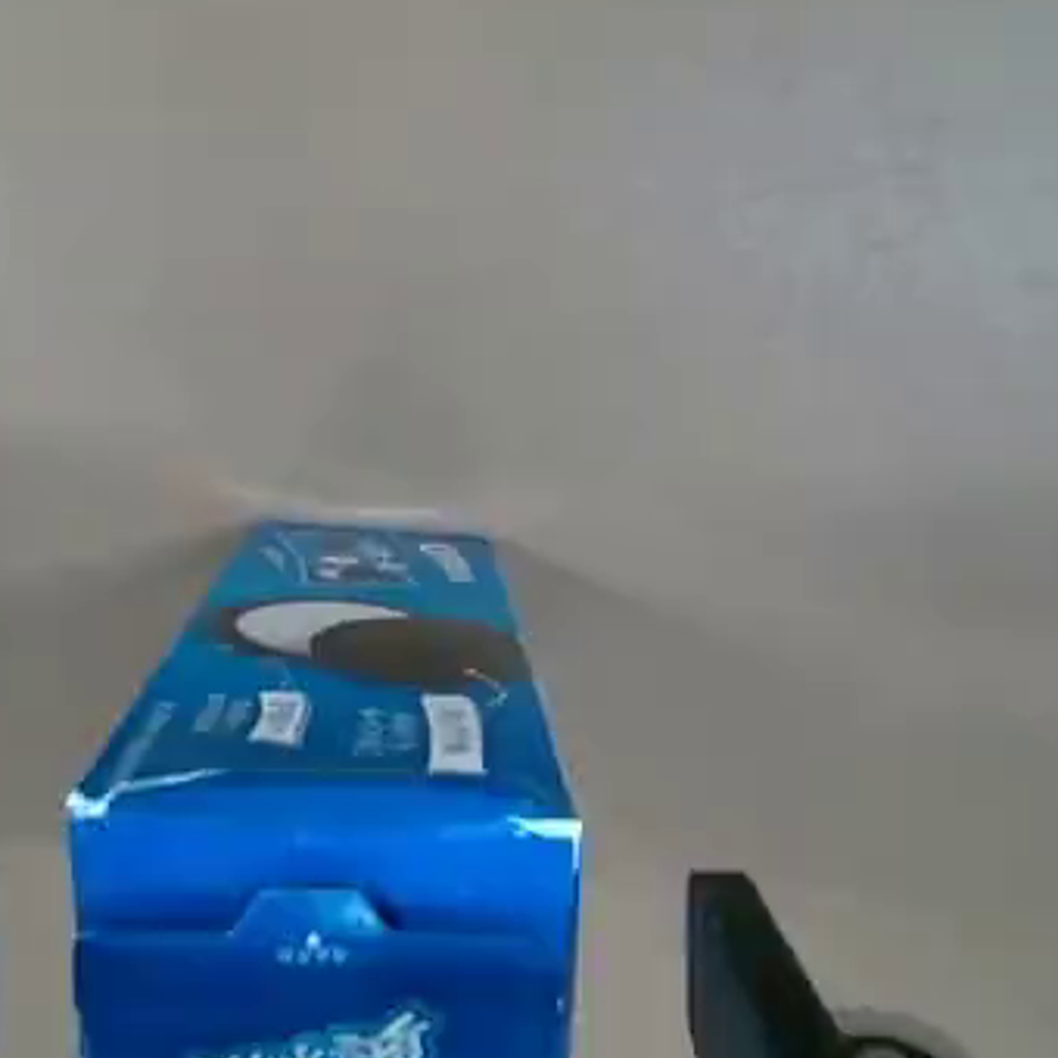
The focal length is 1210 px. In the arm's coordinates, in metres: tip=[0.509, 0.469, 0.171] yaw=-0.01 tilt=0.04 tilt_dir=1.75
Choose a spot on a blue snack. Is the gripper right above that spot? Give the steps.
Blue snack: pixel (325, 928)
Where the gripper would land: (345, 884)
Error right in the image ≈ -0.001 m
Error up in the image ≈ 0.001 m
Image right, in the arm's axes = (cos(yaw), sin(yaw)) = (cos(-0.01), sin(-0.01)) = (1.000, -0.010)
Image up, in the arm's axes = (-sin(yaw), cos(yaw)) = (0.010, 1.000)
Move = error right · image right + error up · image up = -0.001 · (1.000, -0.010) + 0.001 · (0.010, 1.000) = (-0.001, 0.001) m
Target = tip + move = (0.509, 0.469) + (-0.001, 0.001) = (0.508, 0.470) m
Length of the move = √((-0.001)² + 0.001²) = 0.001 m
Lined up (within 0.02 m)? 0.001 < 0.02, so yes
